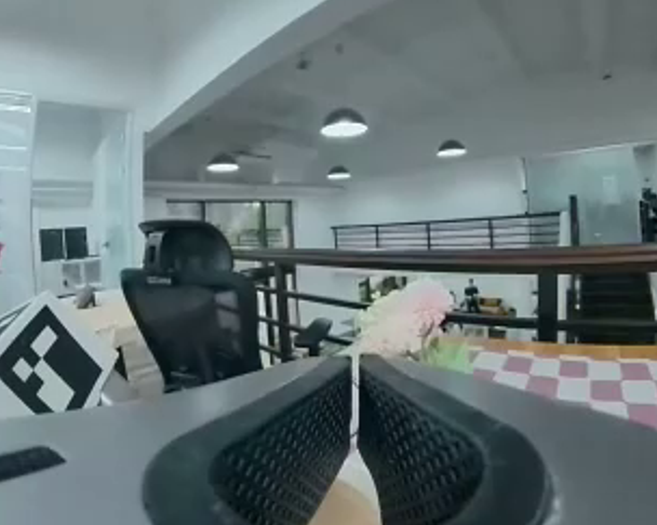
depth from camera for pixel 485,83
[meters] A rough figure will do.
Approx. 4.3 metres
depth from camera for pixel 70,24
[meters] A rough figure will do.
Approx. 2.2 metres
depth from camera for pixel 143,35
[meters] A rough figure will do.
Approx. 2.7 metres
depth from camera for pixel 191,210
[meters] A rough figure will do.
Approx. 5.8 metres
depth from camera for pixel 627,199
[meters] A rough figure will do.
Approx. 4.1 metres
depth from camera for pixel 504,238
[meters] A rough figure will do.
Approx. 5.3 metres
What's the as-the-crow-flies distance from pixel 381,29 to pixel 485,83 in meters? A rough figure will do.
Approx. 2.3 metres
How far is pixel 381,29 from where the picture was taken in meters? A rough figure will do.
Approx. 3.1 metres
